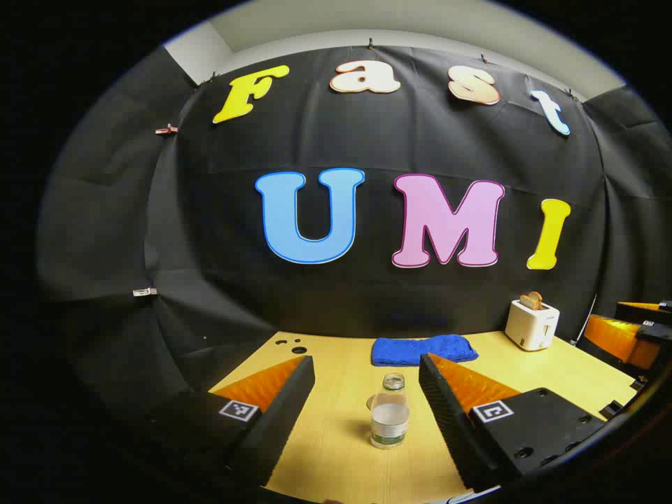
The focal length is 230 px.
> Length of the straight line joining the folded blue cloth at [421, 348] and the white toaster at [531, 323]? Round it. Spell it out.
thirty-six centimetres
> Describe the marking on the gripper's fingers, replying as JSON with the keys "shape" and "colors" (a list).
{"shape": "square", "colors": ["black", "white"]}
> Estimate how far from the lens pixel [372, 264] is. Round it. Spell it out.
sixty-one centimetres
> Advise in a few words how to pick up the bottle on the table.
Grip its sides gently, keeping it upright.
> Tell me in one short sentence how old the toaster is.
I can't tell the toaster's age from this photo.
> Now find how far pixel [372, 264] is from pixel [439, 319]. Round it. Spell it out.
thirty centimetres
